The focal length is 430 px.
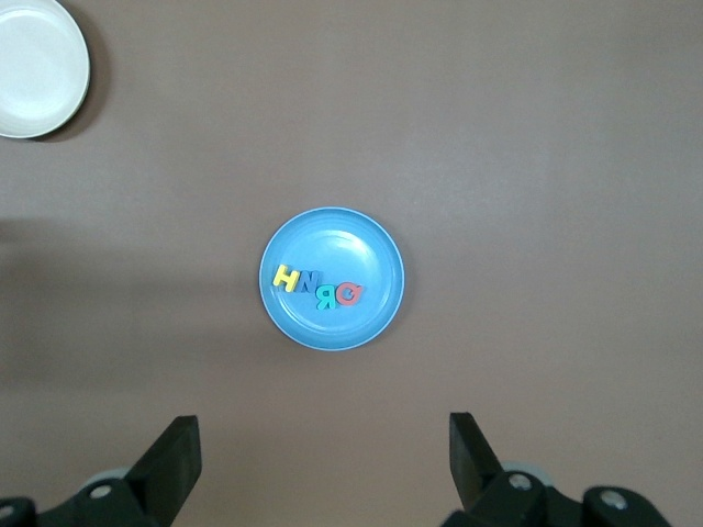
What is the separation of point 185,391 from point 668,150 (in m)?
0.764

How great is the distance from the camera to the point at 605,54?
56.9 centimetres

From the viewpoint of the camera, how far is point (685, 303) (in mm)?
594

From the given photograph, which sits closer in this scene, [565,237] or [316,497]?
[565,237]

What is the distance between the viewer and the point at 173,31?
58.2 centimetres

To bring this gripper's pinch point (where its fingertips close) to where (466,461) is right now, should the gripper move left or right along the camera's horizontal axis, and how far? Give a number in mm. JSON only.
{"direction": "right", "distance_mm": 44}

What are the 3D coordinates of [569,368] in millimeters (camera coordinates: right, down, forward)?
(310, 148, 607)

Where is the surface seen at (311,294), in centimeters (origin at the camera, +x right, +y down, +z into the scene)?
(-6.0, 4.1, 60.0)

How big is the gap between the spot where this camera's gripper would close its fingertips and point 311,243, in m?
0.444

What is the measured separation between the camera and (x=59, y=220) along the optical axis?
1.995 feet

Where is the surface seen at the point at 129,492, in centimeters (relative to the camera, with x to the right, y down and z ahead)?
(-5.5, 5.6, 10.4)

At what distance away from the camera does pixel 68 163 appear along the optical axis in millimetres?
601

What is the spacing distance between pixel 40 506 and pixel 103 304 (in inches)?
13.22

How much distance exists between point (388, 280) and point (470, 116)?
0.827 ft

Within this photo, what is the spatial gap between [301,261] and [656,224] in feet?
1.631

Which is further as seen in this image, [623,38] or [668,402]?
[668,402]

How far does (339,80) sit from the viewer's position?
582 millimetres

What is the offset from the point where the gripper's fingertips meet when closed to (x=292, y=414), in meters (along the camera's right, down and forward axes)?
(-0.079, 0.160, 0.460)

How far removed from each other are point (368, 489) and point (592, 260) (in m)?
0.465

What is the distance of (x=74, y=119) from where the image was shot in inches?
23.44

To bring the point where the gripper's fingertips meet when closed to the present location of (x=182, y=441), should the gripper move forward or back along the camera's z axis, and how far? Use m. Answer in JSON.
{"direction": "back", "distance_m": 0.031}

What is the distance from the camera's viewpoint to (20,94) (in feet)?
1.934

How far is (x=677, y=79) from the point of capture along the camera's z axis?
569 millimetres

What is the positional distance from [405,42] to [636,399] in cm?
60.2
